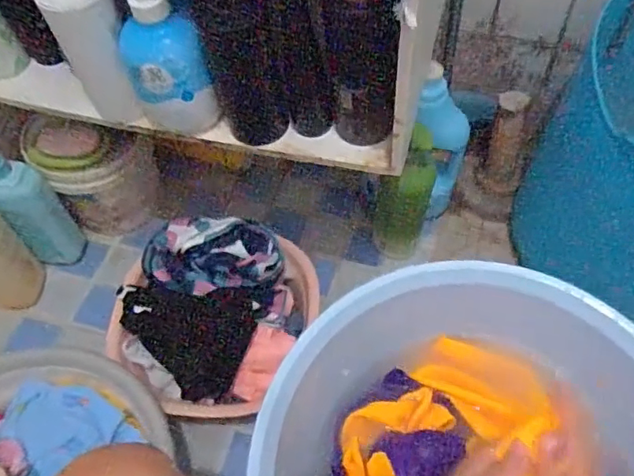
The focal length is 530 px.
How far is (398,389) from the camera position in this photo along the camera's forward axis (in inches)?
22.88

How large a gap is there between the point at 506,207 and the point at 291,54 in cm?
55.4

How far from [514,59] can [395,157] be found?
1.569 ft

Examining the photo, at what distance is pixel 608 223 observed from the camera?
0.84m

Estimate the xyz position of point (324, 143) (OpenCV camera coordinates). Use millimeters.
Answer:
(9, -107, 601)

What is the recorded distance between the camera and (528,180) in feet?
3.04

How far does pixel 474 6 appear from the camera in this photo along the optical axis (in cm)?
86.5

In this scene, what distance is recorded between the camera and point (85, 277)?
3.171 feet

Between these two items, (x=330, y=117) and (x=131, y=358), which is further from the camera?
(x=131, y=358)

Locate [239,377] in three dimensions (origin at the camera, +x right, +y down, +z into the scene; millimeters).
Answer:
(-104, 187, 724)

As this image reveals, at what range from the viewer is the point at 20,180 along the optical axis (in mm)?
832

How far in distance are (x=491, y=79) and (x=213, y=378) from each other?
0.68 meters

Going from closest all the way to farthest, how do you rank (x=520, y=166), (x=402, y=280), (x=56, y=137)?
(x=402, y=280) → (x=56, y=137) → (x=520, y=166)

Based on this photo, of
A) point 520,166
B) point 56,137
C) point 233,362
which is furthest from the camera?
point 520,166

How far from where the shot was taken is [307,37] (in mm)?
558

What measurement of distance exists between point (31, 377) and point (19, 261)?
8.39 inches

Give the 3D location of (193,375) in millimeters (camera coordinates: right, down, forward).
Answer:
(-162, 181, 714)

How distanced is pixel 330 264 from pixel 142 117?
42.1 cm

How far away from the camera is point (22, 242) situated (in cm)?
87.2

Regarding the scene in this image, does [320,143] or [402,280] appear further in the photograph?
[320,143]

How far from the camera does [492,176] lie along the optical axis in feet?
3.14

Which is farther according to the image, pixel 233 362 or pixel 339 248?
pixel 339 248

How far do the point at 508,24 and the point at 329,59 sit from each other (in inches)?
18.23
